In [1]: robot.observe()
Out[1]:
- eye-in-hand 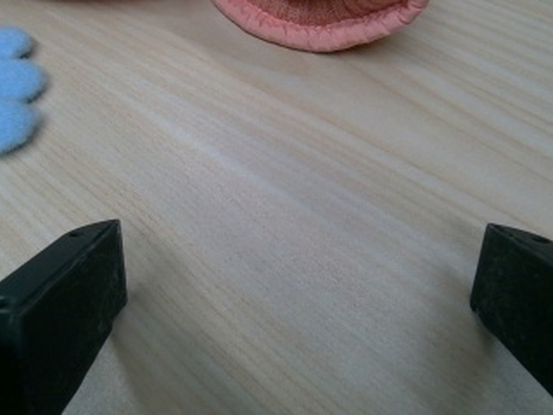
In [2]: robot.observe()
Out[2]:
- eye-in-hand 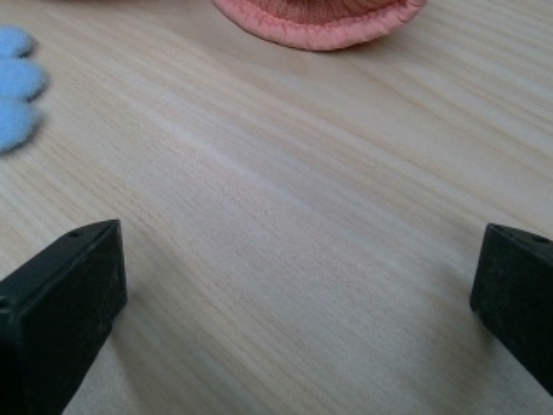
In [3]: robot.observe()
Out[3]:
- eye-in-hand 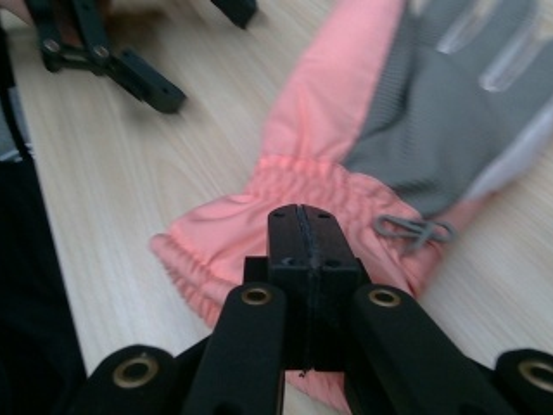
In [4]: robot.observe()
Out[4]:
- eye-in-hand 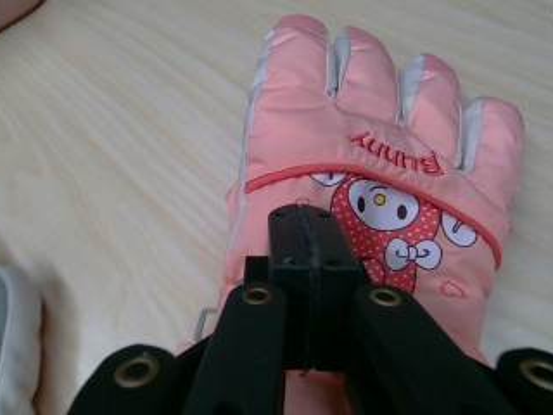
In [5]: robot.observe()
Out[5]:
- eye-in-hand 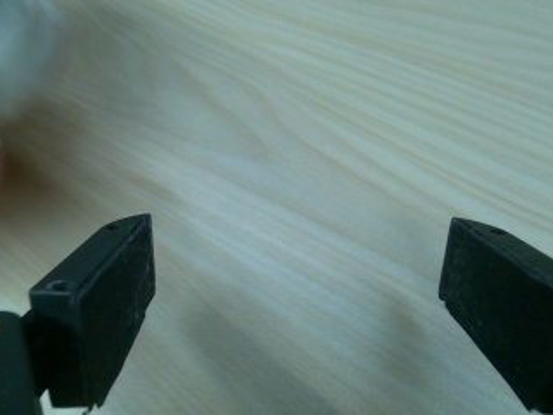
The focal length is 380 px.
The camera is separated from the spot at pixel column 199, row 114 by 155 millimeters.
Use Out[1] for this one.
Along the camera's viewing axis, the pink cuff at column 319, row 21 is 136 millimeters out.
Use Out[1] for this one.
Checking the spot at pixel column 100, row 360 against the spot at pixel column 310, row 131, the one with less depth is the spot at pixel column 100, row 360.
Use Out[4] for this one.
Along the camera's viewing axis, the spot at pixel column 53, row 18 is 263 millimeters out.
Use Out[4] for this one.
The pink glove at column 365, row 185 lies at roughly 114 millimeters from the camera.
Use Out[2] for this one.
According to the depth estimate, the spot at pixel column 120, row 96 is 129 millimeters from the camera.
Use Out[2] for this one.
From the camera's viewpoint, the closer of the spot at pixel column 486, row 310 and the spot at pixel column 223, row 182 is the spot at pixel column 486, row 310.
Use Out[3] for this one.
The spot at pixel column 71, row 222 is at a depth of 199 millimeters.
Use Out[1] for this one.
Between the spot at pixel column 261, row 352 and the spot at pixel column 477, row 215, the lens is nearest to the spot at pixel column 261, row 352.
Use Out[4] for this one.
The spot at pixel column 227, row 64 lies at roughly 214 millimeters from the camera.
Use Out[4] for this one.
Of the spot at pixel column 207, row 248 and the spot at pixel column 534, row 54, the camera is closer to the spot at pixel column 207, row 248.
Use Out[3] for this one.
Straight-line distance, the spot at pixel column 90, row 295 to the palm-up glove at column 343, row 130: 141 millimeters.
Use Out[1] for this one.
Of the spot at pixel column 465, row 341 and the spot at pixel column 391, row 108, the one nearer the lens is the spot at pixel column 465, row 341.
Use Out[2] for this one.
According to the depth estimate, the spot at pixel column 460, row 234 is 110 millimeters from the camera.
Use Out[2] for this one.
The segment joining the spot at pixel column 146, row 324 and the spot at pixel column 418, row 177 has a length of 90 millimeters.
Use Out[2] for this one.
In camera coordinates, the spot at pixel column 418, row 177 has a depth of 118 millimeters.
